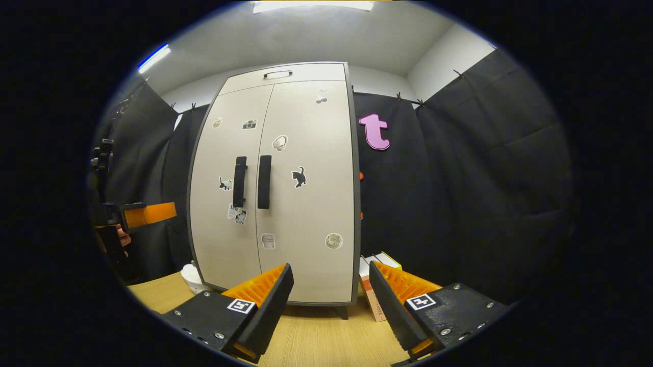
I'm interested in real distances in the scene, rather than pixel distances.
I want to know how far the spot at (336, 93) is from the spot at (292, 178).
=> 34 centimeters.
How far is the spot at (236, 136) located from the spot at (206, 261)?
=> 44 centimeters.
The spot at (458, 220) and the spot at (323, 72): distance?
=> 98 centimeters.
Depth to the spot at (393, 85), please.
=> 155 centimeters.
I want to know how far the spot at (292, 178) is from the camera.
=> 39 centimeters.
How much farther off is the spot at (458, 220) than the spot at (206, 261)?
=> 28 centimeters.
Work out how far the spot at (323, 72) is from the camera's viewpoint.
=> 46 centimeters.
